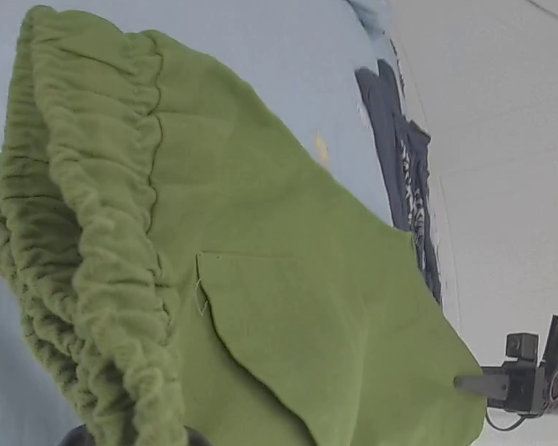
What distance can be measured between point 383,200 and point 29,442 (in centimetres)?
55.4

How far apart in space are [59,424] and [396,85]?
95.2 cm

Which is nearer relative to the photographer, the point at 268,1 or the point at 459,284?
the point at 268,1

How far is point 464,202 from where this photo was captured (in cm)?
102.6

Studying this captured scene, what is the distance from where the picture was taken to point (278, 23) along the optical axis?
0.382 meters

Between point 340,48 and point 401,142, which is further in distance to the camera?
point 401,142

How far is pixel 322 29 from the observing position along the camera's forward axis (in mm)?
533

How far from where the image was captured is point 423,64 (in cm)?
117.2

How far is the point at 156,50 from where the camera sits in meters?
0.090

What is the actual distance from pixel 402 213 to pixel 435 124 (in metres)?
0.588

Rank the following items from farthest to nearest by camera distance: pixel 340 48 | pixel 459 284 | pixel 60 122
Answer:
pixel 459 284 > pixel 340 48 > pixel 60 122

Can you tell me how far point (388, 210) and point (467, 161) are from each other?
0.590 m

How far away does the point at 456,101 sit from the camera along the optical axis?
1.097 meters

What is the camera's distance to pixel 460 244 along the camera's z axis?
1006mm

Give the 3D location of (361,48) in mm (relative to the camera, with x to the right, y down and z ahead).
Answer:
(184, -346, 758)

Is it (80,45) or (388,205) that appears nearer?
(80,45)

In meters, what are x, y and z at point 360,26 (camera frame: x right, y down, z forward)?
(0.207, -0.437, 0.837)

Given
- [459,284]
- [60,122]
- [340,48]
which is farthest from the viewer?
[459,284]

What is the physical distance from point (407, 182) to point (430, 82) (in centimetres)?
58.6

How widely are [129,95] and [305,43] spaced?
40.6 cm

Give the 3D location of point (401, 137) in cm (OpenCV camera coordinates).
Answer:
(25.1, -16.7, 77.7)

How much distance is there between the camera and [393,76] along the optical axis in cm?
89.1

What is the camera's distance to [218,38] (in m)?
0.260
